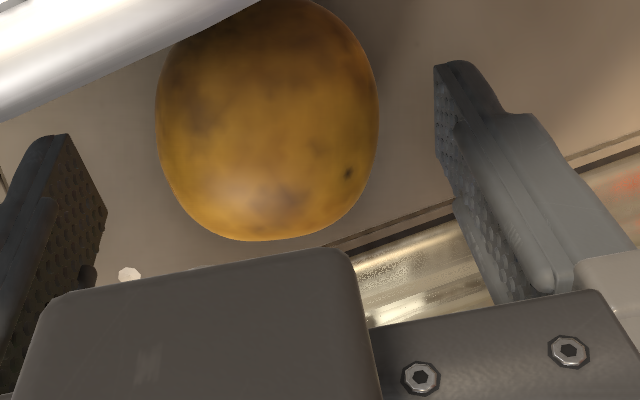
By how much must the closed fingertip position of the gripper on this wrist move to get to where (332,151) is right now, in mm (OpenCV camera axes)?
(19, 3, -2)

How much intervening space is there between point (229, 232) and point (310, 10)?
6.7 cm

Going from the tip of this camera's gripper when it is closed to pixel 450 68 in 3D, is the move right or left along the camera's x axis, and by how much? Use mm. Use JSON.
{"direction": "right", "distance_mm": 49}

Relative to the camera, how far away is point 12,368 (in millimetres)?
105

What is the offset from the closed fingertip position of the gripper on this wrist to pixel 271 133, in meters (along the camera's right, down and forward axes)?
(0.003, -0.001, -0.008)

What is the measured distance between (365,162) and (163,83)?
0.060 metres

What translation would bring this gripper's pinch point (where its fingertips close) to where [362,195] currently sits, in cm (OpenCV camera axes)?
(3.1, 1.4, 4.8)

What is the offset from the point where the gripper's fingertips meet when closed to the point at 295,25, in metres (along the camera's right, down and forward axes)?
(0.009, -0.031, -0.004)

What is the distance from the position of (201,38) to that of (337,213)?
0.061 metres

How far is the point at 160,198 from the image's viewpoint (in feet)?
0.672

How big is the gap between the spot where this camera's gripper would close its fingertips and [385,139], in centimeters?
6.1

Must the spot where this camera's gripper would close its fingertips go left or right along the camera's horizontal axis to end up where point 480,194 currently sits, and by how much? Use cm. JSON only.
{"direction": "right", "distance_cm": 5.1}

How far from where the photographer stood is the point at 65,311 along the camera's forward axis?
5.5 cm

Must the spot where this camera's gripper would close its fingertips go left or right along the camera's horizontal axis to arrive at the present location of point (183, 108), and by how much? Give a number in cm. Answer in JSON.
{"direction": "left", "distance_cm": 2.0}

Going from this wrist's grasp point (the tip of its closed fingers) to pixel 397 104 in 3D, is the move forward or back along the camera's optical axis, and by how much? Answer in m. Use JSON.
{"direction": "forward", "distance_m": 0.046}

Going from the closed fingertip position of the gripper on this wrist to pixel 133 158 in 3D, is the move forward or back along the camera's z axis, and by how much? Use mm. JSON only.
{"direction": "forward", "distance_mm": 47}

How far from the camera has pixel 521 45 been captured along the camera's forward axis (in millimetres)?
201

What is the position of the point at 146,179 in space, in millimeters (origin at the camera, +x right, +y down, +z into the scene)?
(-62, -7, 204)

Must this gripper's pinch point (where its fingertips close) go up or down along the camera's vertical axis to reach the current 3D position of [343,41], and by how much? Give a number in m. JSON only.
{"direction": "up", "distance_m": 0.027}

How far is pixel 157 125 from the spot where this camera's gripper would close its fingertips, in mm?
31
